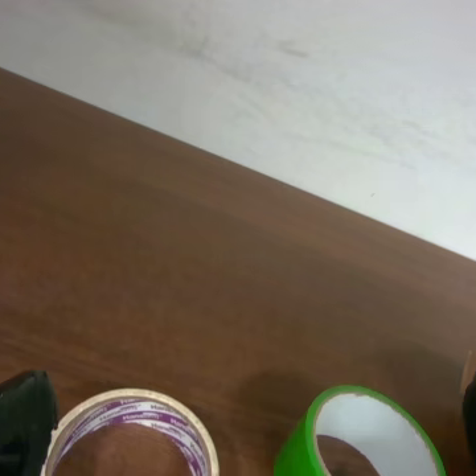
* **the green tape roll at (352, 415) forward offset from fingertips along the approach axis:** 13.3 centimeters
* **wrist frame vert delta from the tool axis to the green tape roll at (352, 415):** down: 15.9 centimeters
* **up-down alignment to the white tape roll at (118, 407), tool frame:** down: 12.3 centimeters
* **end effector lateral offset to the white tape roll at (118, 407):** left: 8.4 centimeters
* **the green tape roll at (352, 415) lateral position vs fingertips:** right: 5.8 centimeters
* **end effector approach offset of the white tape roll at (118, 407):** 10.6 centimeters
